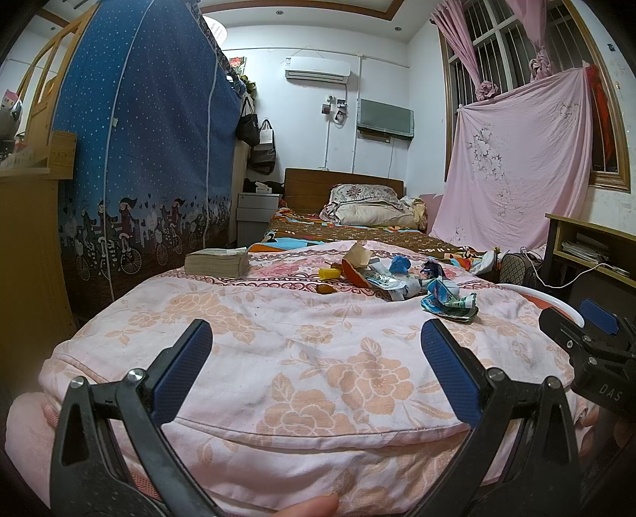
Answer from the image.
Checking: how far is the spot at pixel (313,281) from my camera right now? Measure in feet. Roughly 1.1 feet
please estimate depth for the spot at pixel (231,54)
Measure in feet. Roughly 7.4 feet
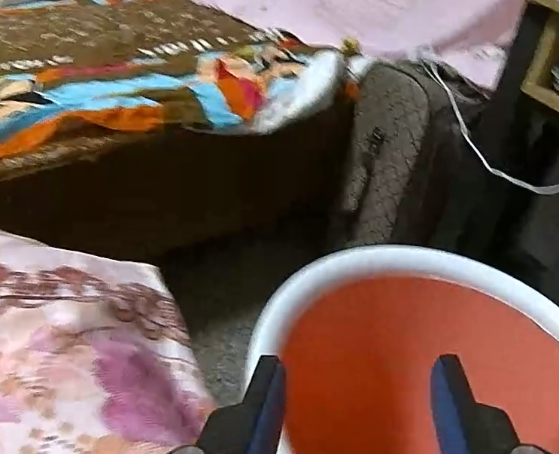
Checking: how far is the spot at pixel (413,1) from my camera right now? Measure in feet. Roughly 3.4 feet
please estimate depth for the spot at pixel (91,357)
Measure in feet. Roughly 0.6 feet
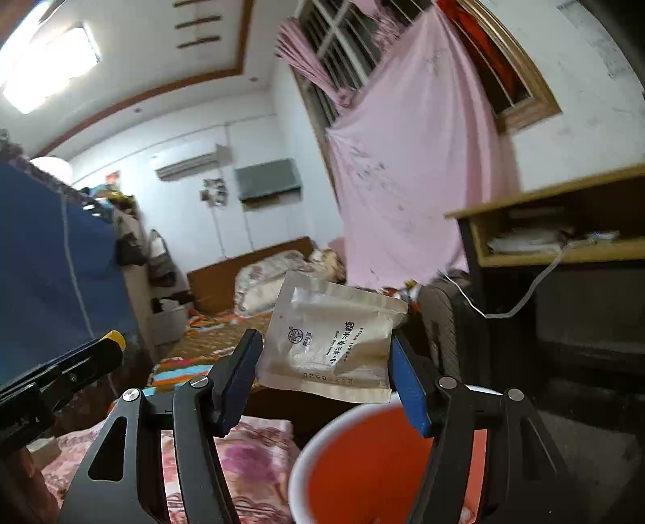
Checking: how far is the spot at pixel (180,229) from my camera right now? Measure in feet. Roughly 7.9 feet
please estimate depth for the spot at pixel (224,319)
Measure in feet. Roughly 6.7 feet
